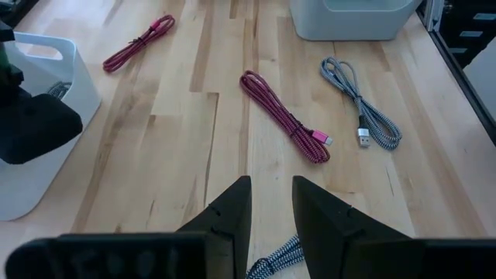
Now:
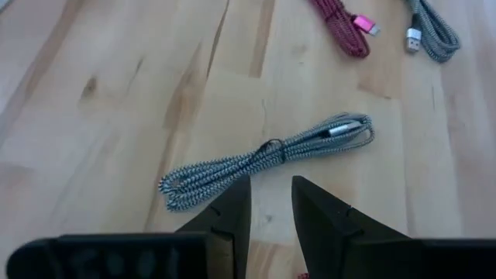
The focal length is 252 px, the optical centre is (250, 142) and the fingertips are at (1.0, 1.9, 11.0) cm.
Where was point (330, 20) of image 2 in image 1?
[294, 137]
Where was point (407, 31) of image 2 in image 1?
[357, 131]
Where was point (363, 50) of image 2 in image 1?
[325, 156]
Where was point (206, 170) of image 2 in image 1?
out of view
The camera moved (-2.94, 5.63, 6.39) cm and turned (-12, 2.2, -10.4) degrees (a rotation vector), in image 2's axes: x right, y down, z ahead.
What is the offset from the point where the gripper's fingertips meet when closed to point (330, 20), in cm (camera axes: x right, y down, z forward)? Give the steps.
Same point in image 1: (294, 137)
Lens distortion: small
Corrected for the turn = (294, 137) rotated by (12, -2.2, 10.4) degrees = (290, 91)
Parallax in y = 91 - 20 = 71 px
Pixels from centre = 91 - 142 = -51 px
Depth = (focal length * move down - pixels from centre * move ahead) / parallax = (252 * 5.63 - (-51) * 6.39) / 71 = (1418.76 - (-325.89)) / 71 = 1744.65 / 71 = 24.6 cm
Right of the camera = (x - centre x) * depth / focal length = (330 - 250) * 24.6 / 252 = 7.8 cm
Down from the camera = (y - centre y) * depth / focal length = (20 - 142) * 24.6 / 252 = -11.9 cm
From the fingertips = (right, down, depth) - fingertips = (7.8, -11.9, 24.6) - (1.0, 1.9, 11.0) = (6.8, -13.8, 13.6) cm
If I closed now, would that point be between the fingertips? no
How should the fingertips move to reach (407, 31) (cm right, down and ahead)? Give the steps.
Same point in image 1: (357, 131)
Lens distortion: small
Corrected for the turn = (357, 131) rotated by (12, -2.2, 10.4) degrees = (353, 97)
Parallax in y = 97 - 31 = 66 px
Pixels from centre = 97 - 142 = -45 px
Depth = (focal length * move down - pixels from centre * move ahead) / parallax = (252 * 5.63 - (-45) * 6.39) / 66 = (1418.76 - (-287.55)) / 66 = 1706.31 / 66 = 25.9 cm
Right of the camera ≈ 16.4 cm
Down from the camera ≈ -11.6 cm
From the fingertips = (right, down, depth) - fingertips = (16.4, -11.6, 25.9) - (1.0, 1.9, 11.0) = (15.4, -13.5, 14.9) cm
If I closed now, would that point be between the fingertips? no
